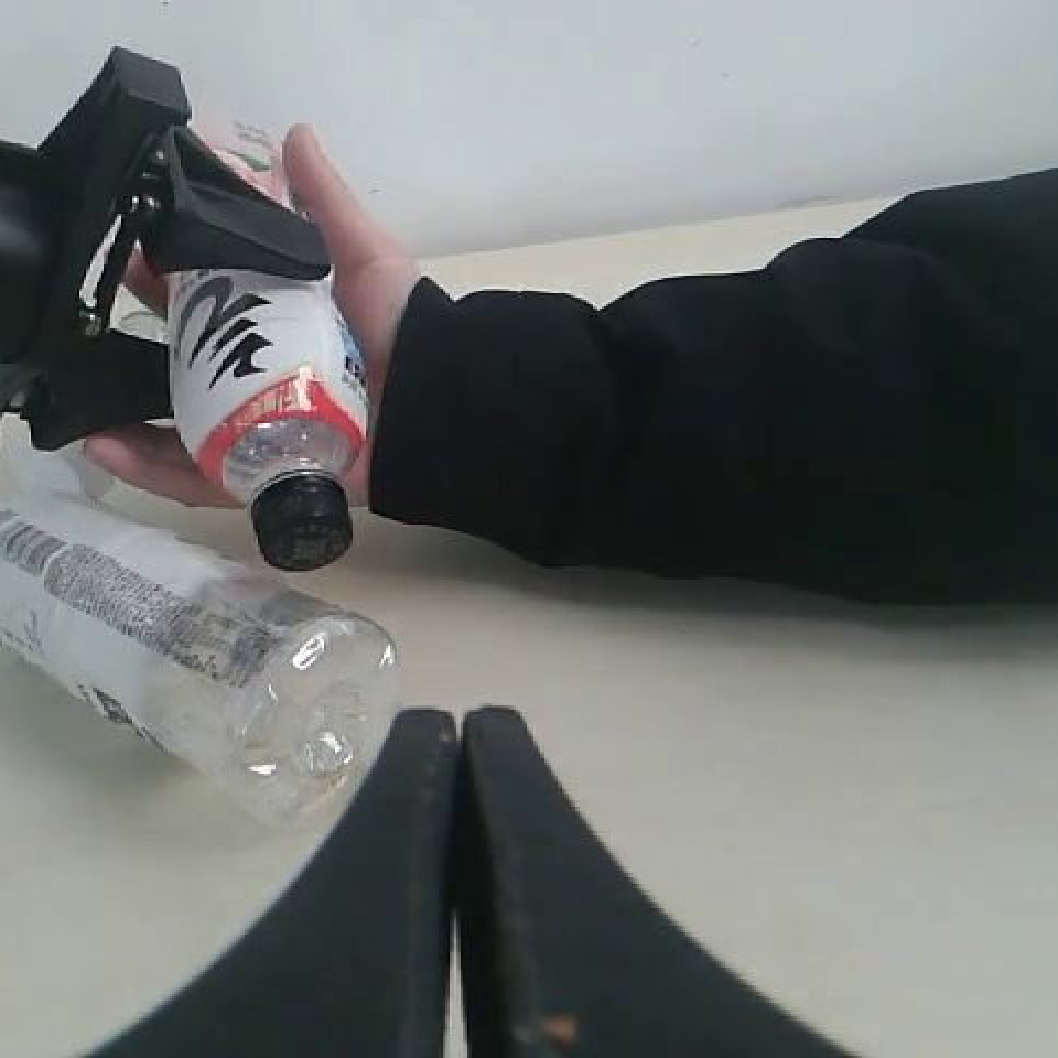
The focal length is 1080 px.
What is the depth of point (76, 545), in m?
0.359
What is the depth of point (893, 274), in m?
0.318
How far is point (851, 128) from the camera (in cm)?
61.1
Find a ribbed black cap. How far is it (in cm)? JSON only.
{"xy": [298, 523], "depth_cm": 27.9}
